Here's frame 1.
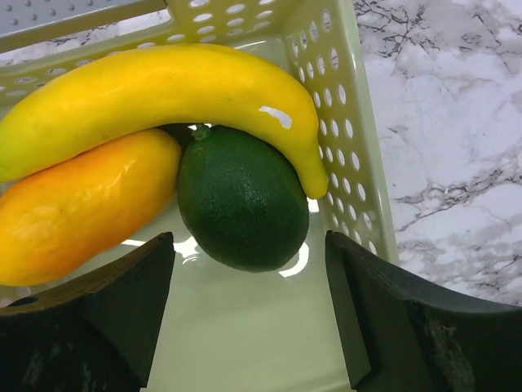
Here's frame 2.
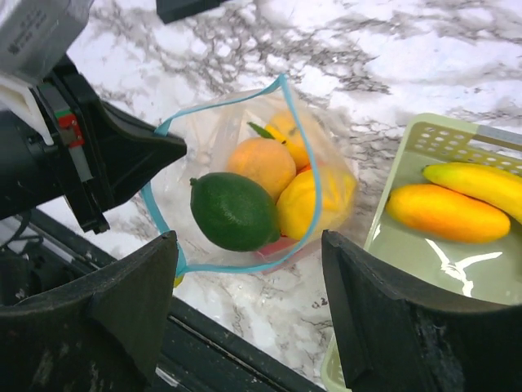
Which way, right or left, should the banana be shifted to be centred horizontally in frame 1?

right

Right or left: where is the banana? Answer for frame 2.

right

